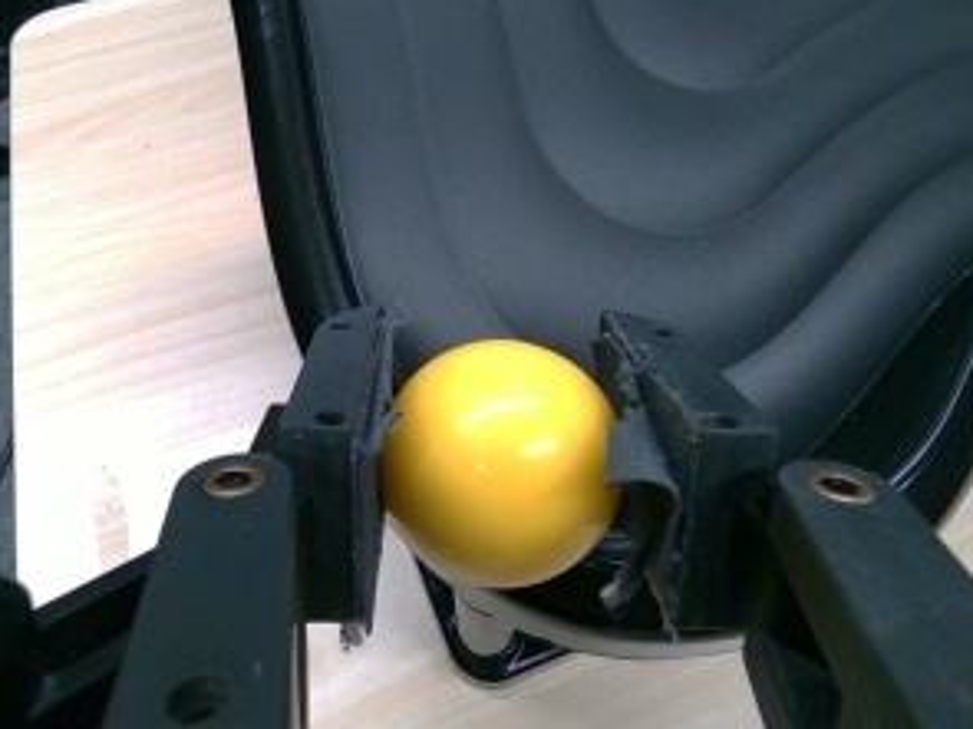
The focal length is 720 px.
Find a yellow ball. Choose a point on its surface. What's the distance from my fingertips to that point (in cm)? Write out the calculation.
Where the fingertips would meet: pixel (492, 381), depth ≈ 11.4 cm
Yellow ball: pixel (502, 503), depth ≈ 8.4 cm
Forward = object depth - fingertip depth = 8.4 - 11.4 = -3.0 cm
Right of the fingertips ≈ -0.1 cm
Down from the fingertips ≈ 1.2 cm
Total distance = √(forward² + right² + down²) = √((-3.0)² + (-0.1)² + 1.2²) = 3.2 cm
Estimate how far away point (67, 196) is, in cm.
31.2
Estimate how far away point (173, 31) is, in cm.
37.2
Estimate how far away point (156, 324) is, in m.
0.273
